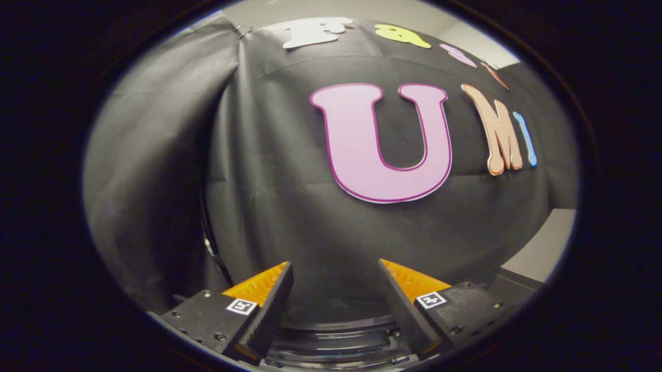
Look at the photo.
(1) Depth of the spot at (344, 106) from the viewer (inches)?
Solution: 11.7
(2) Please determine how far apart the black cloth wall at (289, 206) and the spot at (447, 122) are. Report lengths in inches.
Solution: 15.6
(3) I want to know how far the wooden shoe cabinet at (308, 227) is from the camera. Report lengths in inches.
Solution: can't see any wooden shoe cabinet
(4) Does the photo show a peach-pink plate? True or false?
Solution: false
